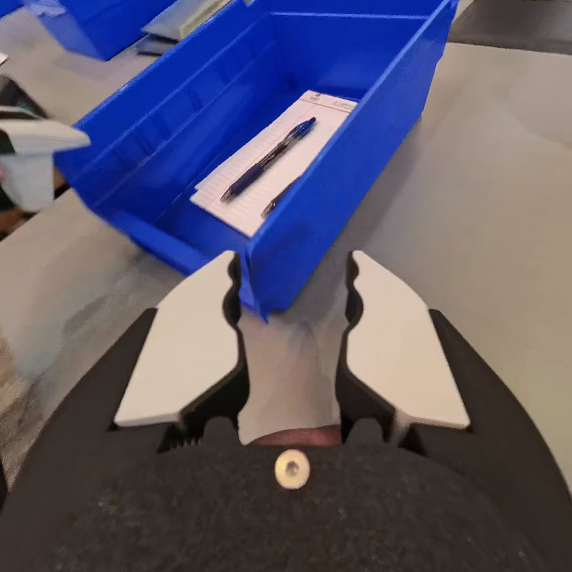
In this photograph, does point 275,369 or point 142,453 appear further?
point 275,369

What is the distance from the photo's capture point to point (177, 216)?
0.299 m

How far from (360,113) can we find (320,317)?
13.7cm

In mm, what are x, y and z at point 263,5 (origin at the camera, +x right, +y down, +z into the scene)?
(-25, -306, 296)

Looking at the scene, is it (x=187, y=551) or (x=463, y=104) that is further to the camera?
(x=463, y=104)

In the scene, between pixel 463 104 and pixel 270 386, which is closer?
pixel 270 386

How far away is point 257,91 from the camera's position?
33.4cm

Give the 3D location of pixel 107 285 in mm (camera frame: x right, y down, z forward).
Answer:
(-173, -1, 280)

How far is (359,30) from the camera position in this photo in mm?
261

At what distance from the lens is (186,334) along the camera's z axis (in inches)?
3.25

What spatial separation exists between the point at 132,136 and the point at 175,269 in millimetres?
125

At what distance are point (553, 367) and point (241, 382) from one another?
196 mm

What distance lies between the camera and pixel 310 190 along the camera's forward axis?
0.491ft

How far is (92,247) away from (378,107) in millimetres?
310

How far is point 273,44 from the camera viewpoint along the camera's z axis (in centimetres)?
32.1

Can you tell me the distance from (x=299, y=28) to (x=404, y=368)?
1.232 feet

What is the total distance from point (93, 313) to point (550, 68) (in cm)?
52.0

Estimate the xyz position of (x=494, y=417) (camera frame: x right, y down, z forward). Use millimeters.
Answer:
(46, 29, 61)

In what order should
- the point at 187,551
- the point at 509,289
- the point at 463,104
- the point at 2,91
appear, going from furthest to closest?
1. the point at 2,91
2. the point at 463,104
3. the point at 509,289
4. the point at 187,551

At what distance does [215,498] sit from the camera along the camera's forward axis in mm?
48

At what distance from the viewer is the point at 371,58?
0.276m

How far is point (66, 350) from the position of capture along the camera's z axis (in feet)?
0.838

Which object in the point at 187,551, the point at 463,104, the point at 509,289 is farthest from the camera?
the point at 463,104
